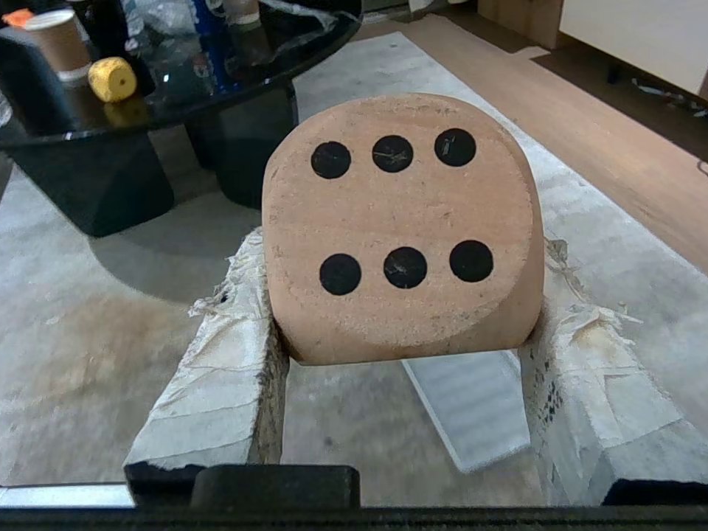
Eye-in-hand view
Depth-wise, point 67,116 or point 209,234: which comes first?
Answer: point 67,116
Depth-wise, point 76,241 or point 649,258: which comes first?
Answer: point 649,258
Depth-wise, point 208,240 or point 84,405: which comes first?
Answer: point 84,405
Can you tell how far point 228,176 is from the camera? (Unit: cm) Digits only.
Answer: 118.4
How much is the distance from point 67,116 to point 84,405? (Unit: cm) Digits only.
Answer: 50.4
